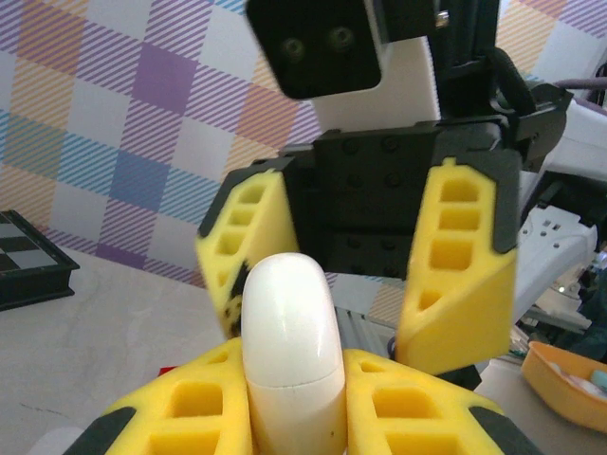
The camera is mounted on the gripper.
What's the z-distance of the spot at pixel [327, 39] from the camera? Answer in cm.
approximately 12.2 centimetres
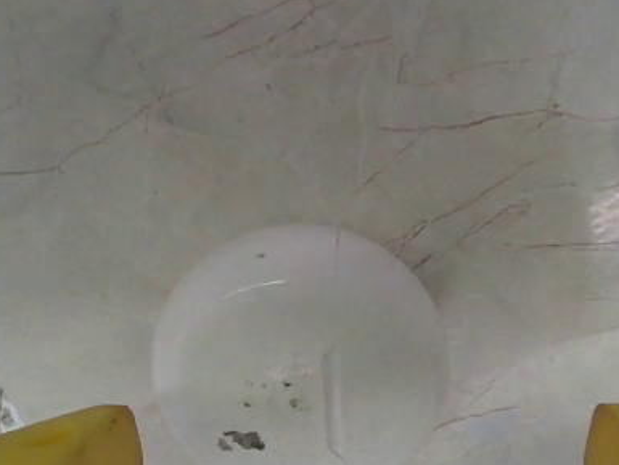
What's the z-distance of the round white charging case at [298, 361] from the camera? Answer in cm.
approximately 9.8 centimetres
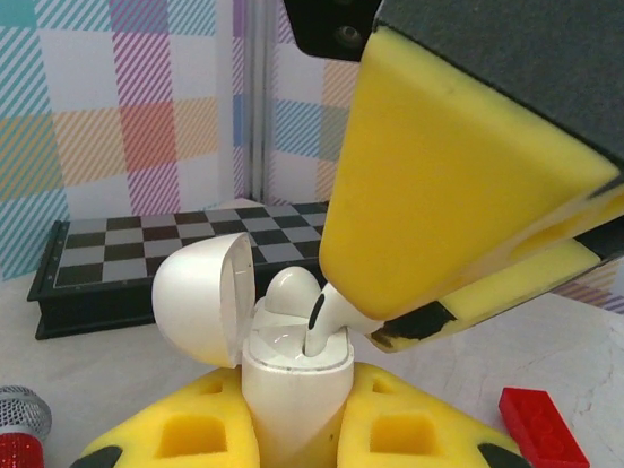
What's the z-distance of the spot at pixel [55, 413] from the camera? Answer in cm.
approximately 30.9 centimetres
